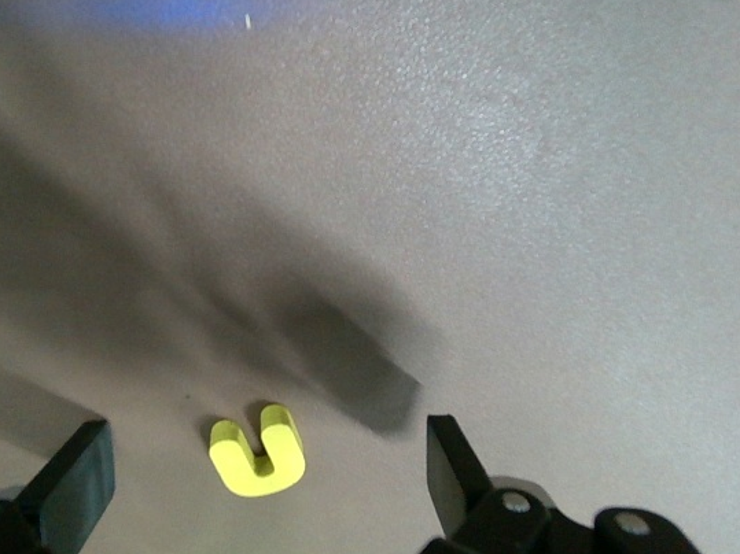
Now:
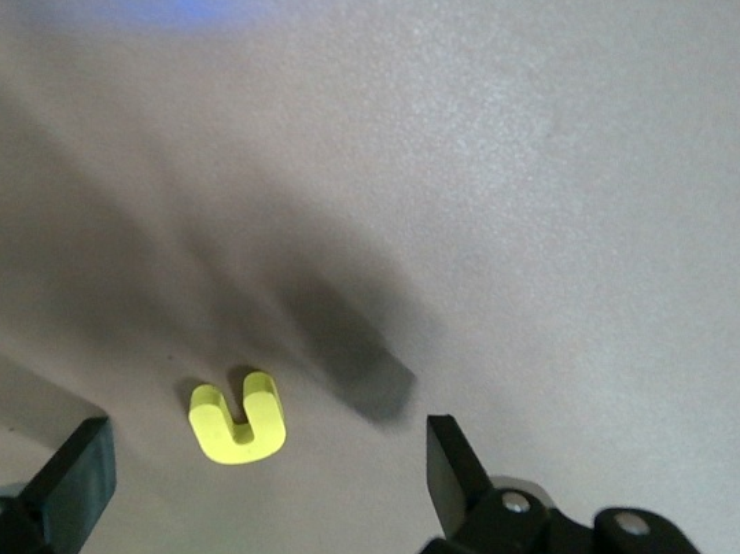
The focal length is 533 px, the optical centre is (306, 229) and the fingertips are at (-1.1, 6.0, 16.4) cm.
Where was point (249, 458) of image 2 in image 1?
[271, 490]
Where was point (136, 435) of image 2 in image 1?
[158, 471]
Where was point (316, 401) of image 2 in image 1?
[330, 426]
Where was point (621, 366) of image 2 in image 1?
[636, 375]
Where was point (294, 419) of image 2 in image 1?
[312, 447]
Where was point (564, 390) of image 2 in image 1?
[580, 400]
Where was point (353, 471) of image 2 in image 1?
[373, 492]
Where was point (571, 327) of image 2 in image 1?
[581, 339]
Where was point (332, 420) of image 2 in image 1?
[348, 443]
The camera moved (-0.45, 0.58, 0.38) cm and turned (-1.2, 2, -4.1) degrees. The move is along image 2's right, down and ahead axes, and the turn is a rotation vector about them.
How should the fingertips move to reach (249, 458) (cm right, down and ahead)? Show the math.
Match in image 1: (271, 490)
Lens distortion: small
Corrected for the turn = (271, 490) rotated by (1.2, -2, 4.1) degrees = (235, 473)
Parallax in y = 473 - 458 = 15 px
Pixels from centre = 473 - 229 = 244 px
Depth = (focal length × move down - pixels from centre × move ahead) / parallax = (533 × 0.58 - 244 × 0.38) / 15 = (309.14 - 92.72) / 15 = 216.42 / 15 = 14.4 cm
Right of the camera = (x - centre x) × depth / focal length = (249 - 306) × 14.4 / 533 = -1.5 cm
Down from the camera = (y - centre y) × depth / focal length = (458 - 229) × 14.4 / 533 = 6.2 cm
From the fingertips = (right, down, depth) - fingertips = (-1.5, 6.2, 14.4) - (-1.1, 6.0, 16.4) = (-0.4, 0.2, -2.0) cm
Between the fingers? yes
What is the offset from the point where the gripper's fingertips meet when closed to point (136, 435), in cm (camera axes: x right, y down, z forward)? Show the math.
Match in image 1: (158, 471)
Lens distortion: small, but there's too little parallax to triangulate reliably
Depth by eye ≈ 14.6 cm
Right of the camera = (x - centre x) × depth / focal length = (136 - 306) × 14.6 / 533 = -4.7 cm
Down from the camera = (y - centre y) × depth / focal length = (435 - 229) × 14.6 / 533 = 5.6 cm
From the fingertips = (right, down, depth) - fingertips = (-4.7, 5.6, 14.6) - (-1.1, 6.0, 16.4) = (-3.6, -0.4, -1.8) cm
Between the fingers? maybe
